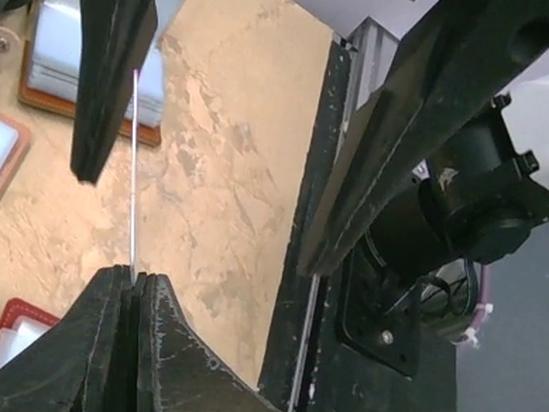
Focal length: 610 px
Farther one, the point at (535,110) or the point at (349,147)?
Farther: the point at (535,110)

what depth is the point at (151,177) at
Its depth is about 40.9 centimeters.

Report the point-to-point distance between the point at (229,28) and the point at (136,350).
Approximately 48.3 centimeters.

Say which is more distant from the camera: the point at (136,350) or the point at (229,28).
The point at (229,28) is the more distant one.

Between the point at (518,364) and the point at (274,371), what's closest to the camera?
The point at (274,371), I think.

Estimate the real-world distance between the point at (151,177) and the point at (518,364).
Roughly 35.2 centimeters.

